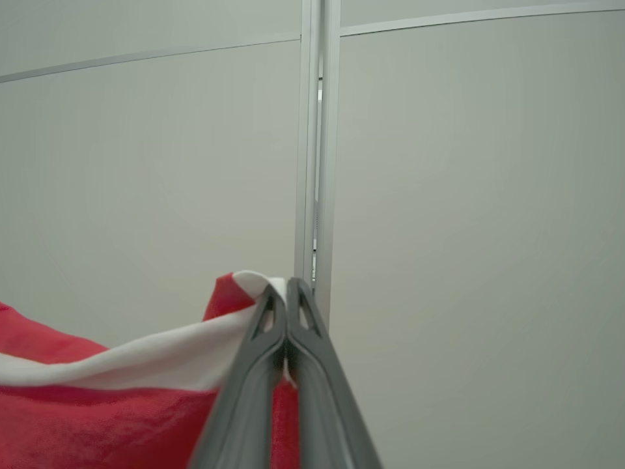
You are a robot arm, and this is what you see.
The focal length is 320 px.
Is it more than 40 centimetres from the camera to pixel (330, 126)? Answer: yes
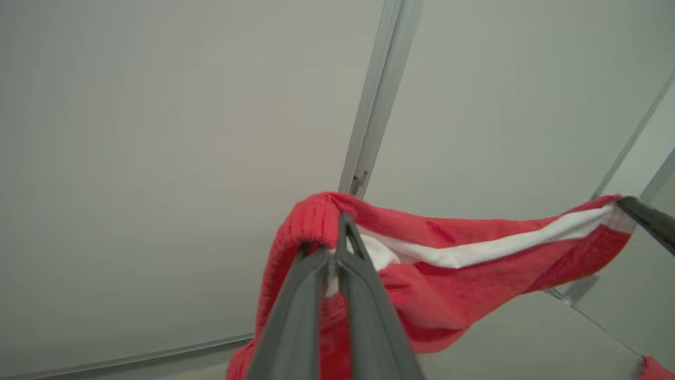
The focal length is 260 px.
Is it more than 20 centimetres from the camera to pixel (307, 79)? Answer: yes
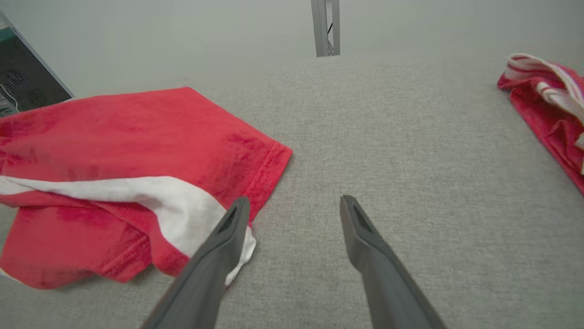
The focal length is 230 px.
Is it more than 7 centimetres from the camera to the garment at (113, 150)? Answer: yes
